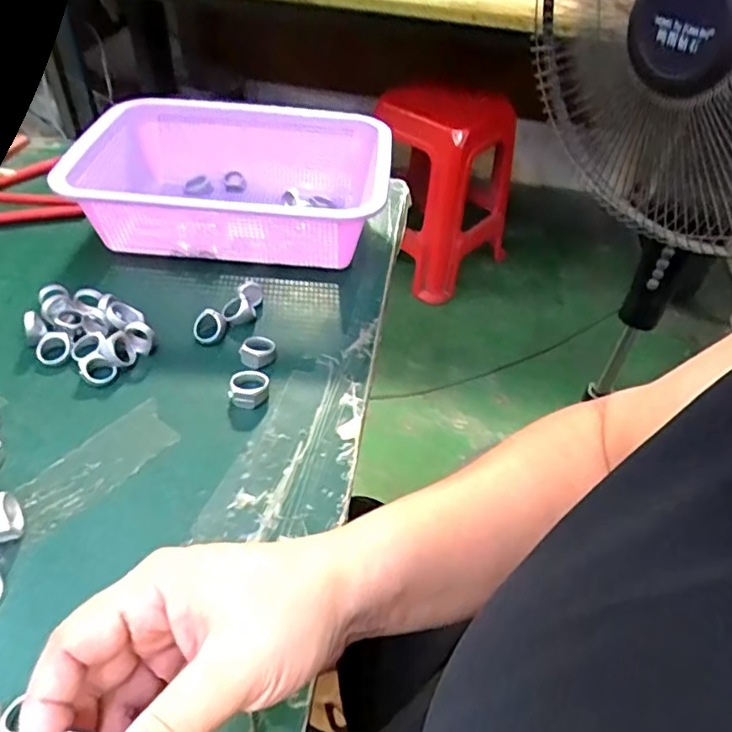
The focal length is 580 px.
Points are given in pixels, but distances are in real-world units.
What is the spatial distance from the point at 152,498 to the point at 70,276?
233 millimetres

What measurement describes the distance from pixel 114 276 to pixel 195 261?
0.066 m

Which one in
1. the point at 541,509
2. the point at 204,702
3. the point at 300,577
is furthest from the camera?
the point at 541,509

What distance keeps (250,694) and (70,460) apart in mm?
219

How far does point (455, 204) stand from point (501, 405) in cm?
52.0

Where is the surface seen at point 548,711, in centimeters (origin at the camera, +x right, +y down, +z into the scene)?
(5.0, 9.6, 16.2)

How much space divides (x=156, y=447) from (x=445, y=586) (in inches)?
8.12

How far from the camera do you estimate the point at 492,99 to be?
138.5 cm

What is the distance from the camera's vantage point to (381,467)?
1.234 metres

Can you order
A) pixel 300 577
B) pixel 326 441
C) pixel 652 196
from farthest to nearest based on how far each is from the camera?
pixel 652 196
pixel 326 441
pixel 300 577

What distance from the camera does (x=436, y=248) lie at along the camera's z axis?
5.212 feet

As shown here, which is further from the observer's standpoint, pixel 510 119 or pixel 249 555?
pixel 510 119

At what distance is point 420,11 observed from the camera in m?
1.083

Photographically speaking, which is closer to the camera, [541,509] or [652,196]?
[541,509]

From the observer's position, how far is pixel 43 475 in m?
0.349

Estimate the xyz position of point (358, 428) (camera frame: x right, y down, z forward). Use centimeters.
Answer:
(-0.5, 4.2, 39.1)

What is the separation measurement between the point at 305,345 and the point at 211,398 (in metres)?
0.081

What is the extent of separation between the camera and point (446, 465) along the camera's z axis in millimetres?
1281

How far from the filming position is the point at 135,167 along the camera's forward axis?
56.5cm

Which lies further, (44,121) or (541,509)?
(44,121)

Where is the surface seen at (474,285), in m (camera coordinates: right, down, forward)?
(0.327, -0.241, 1.756)

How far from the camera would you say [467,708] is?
0.188m

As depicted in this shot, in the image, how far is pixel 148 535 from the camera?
32.7cm
